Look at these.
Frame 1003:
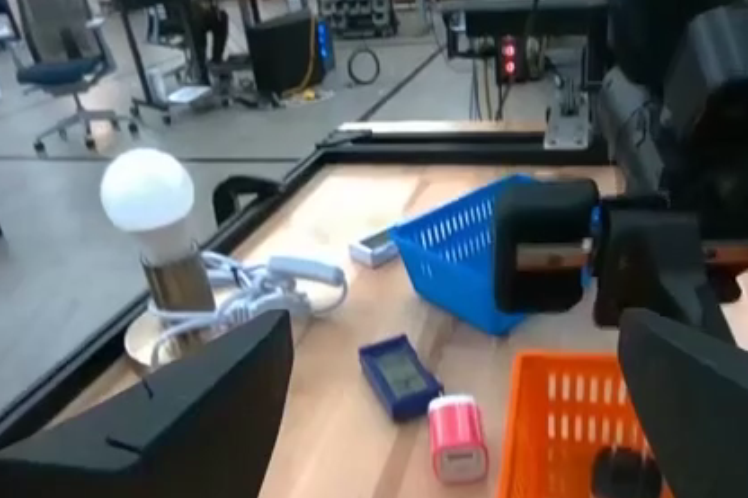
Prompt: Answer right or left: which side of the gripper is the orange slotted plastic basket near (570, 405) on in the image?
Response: right

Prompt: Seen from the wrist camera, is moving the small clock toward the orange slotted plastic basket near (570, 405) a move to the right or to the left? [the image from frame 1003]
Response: right

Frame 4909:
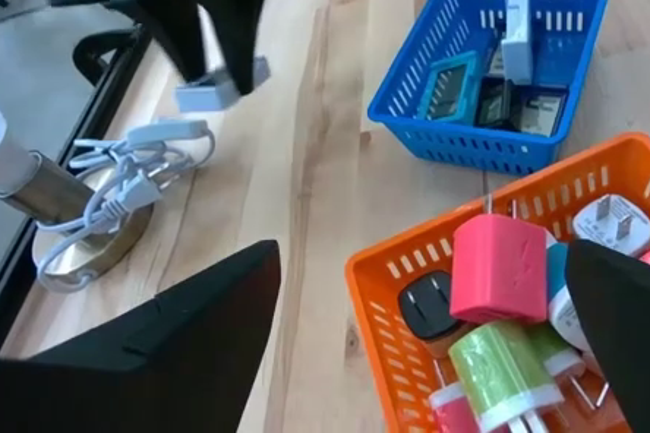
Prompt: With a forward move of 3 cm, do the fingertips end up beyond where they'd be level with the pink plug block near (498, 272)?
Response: No.

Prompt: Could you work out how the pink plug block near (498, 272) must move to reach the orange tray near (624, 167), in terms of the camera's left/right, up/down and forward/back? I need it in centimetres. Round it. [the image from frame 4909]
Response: 7 to the right / 4 up / 4 forward

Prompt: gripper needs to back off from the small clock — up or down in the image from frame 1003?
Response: up

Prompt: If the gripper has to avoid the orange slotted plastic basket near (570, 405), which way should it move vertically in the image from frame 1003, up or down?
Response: up

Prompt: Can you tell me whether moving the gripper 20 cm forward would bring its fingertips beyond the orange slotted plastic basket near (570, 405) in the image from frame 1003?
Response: Yes.

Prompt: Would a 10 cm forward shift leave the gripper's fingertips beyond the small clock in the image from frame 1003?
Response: No.

